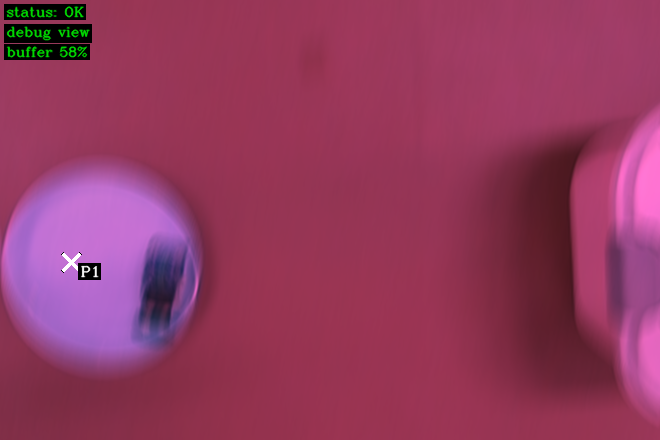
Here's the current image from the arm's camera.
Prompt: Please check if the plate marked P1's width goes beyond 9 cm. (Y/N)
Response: Y

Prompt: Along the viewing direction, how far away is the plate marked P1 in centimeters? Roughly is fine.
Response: approximately 58 cm

